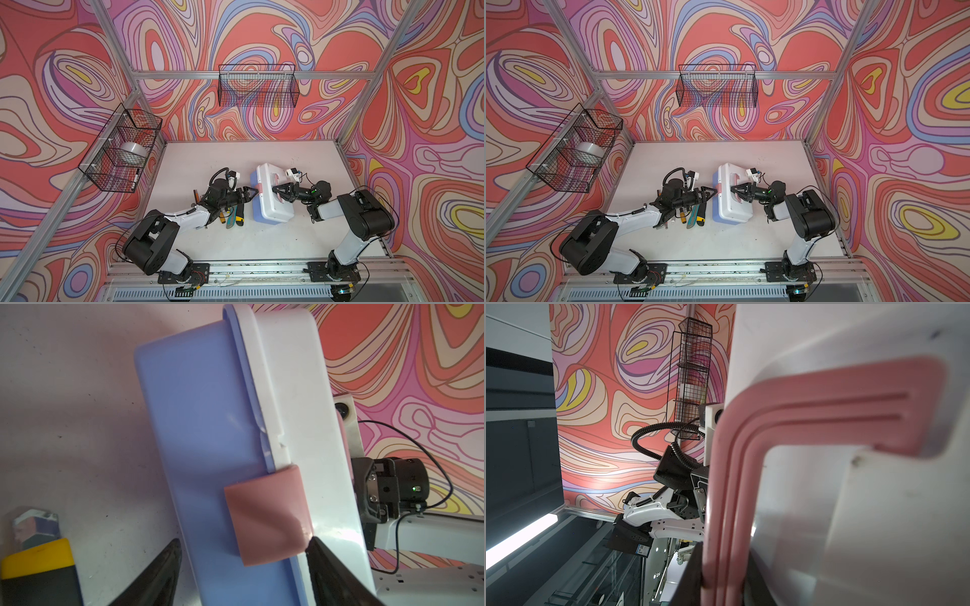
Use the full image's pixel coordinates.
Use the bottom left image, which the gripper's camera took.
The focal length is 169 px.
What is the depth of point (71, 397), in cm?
14.6
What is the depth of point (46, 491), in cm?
12.3
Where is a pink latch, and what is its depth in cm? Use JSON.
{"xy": [264, 520], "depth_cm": 9.2}
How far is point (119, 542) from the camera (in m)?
0.151
